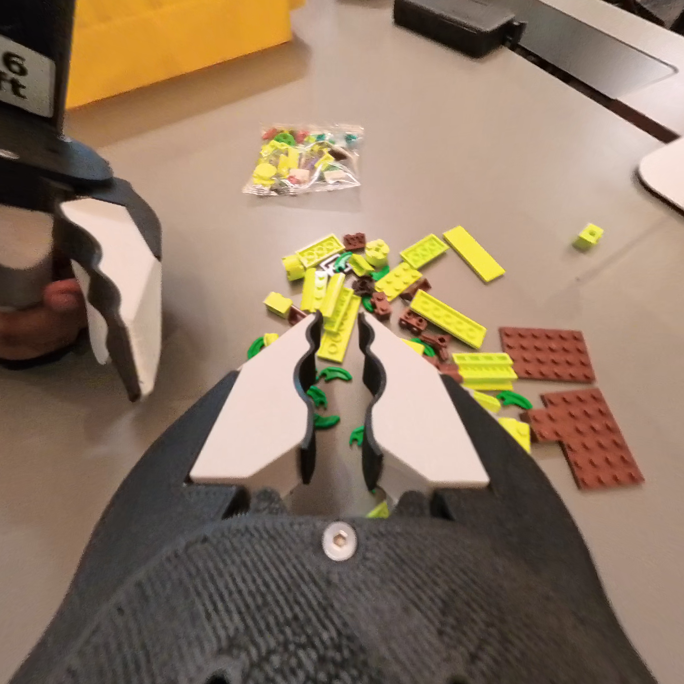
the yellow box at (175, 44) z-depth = 28.7 centimetres.
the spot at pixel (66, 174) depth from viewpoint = 12.6 centimetres.
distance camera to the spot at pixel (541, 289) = 19.4 centimetres.
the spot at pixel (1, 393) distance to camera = 17.1 centimetres.
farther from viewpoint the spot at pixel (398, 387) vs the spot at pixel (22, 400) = The spot at pixel (22, 400).
